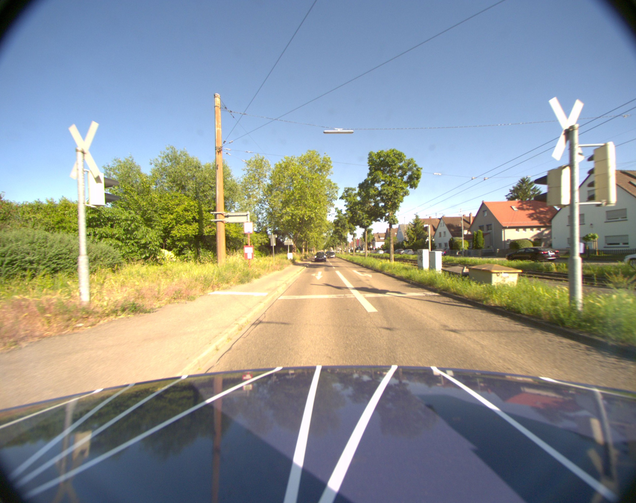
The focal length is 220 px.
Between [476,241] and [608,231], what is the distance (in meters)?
16.0

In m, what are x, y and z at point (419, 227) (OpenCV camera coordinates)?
(27.05, -7.24, 60.43)

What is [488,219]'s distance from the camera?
40629 millimetres

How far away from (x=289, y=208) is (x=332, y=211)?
13.6 meters

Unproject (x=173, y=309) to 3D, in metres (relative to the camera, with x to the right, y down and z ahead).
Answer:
(-4.00, 1.53, 6.13)

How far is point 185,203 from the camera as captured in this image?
58.7ft

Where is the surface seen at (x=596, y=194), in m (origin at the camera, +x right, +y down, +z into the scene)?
(5.32, -1.14, 4.28)

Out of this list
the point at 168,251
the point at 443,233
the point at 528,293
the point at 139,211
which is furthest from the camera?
the point at 443,233

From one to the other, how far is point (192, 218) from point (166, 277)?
28.6 feet

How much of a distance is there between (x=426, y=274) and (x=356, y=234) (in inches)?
1083

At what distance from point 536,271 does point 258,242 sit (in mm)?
28141

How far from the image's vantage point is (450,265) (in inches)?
833

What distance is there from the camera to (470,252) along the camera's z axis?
38153 millimetres

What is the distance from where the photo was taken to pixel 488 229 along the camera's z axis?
1607 inches

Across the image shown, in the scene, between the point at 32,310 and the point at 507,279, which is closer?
the point at 32,310

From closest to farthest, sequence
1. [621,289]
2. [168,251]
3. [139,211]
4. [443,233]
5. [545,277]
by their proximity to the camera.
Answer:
[621,289] < [545,277] < [139,211] < [168,251] < [443,233]

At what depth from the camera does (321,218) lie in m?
33.8

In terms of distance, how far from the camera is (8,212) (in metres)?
11.6

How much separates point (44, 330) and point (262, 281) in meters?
7.86

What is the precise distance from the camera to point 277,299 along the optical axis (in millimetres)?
8263

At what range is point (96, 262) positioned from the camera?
967cm

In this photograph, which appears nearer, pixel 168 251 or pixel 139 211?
pixel 139 211

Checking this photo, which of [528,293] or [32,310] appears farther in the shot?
[528,293]
